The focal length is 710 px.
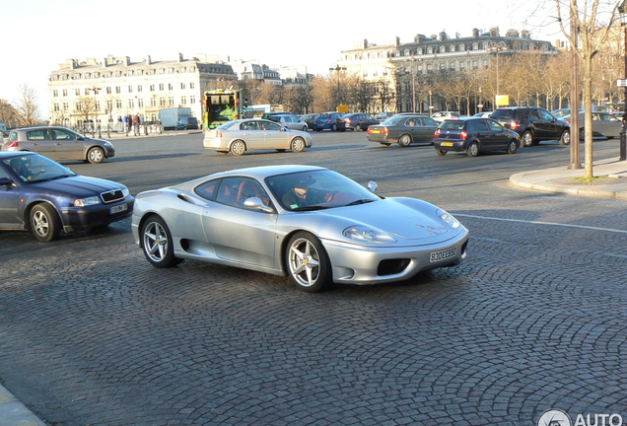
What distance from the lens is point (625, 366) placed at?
4875 millimetres

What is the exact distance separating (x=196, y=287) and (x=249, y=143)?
2342 centimetres

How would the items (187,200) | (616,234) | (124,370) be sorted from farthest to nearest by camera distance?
(616,234)
(187,200)
(124,370)

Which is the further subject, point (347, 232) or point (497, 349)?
point (347, 232)

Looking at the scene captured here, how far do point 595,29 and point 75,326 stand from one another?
1490cm

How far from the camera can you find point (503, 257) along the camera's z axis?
8719mm

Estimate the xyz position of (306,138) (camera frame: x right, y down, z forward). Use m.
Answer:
(-0.34, -3.38, 32.31)

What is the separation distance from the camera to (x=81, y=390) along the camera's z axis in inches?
194

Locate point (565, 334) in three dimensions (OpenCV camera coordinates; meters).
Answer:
(2.00, 0.97, 5.64)

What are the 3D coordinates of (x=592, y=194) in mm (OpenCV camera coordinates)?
(5891, -384, 14984)

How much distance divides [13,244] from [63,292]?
392cm

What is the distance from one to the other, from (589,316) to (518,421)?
7.81 ft

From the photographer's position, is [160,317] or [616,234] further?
[616,234]

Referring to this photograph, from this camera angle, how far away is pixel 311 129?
65.5 meters

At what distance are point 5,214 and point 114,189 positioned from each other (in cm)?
174

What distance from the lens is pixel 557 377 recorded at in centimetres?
473

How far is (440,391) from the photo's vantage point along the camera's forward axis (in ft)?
15.0

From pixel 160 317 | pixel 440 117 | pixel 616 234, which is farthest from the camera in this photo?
pixel 440 117

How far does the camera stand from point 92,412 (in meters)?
4.53

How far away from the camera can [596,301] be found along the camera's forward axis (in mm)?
6555

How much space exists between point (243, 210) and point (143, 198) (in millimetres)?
1760

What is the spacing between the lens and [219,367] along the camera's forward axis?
206 inches
